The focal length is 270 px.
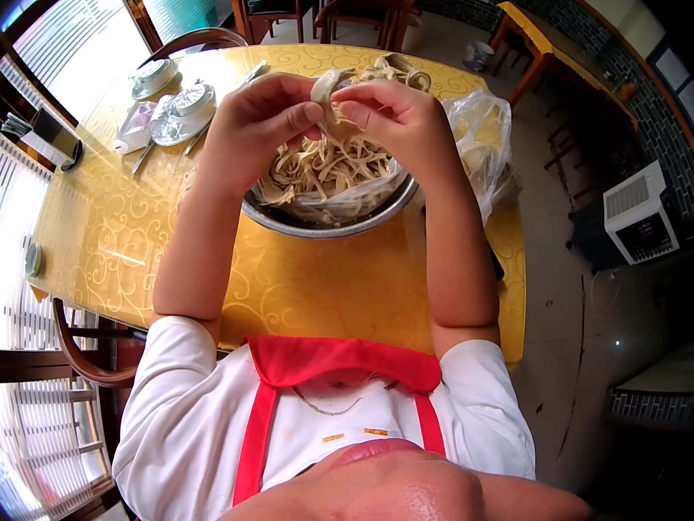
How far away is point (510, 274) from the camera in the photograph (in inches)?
15.73

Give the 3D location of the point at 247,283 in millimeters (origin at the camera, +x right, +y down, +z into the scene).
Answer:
(-145, 34, 368)

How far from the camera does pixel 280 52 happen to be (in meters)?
0.480

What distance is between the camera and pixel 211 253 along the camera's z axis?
23.4 cm

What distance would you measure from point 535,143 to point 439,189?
171.4cm

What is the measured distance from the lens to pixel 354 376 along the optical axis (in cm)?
27.4

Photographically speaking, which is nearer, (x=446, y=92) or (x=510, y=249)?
(x=510, y=249)

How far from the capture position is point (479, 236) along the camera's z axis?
0.250 m

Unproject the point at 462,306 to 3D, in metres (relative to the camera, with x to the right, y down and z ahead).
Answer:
(0.139, 0.054, 0.294)

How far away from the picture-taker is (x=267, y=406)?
0.642 ft

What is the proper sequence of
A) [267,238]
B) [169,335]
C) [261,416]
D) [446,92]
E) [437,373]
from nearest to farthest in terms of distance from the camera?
[261,416]
[169,335]
[437,373]
[267,238]
[446,92]

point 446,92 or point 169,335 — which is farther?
point 446,92

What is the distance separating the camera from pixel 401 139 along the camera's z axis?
189 mm

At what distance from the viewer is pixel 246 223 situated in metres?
0.393

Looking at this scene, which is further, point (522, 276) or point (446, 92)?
point (446, 92)

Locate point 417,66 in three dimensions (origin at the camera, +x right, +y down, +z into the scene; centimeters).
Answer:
(17.6, -46.2, 49.5)

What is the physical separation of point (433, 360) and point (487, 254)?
0.467 feet

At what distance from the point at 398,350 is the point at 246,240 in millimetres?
270

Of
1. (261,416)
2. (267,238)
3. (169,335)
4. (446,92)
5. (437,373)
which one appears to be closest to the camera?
(261,416)

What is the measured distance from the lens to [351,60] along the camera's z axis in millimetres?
482

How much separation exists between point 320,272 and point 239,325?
0.460 ft

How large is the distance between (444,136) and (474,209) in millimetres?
83

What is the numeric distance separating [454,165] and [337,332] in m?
0.261
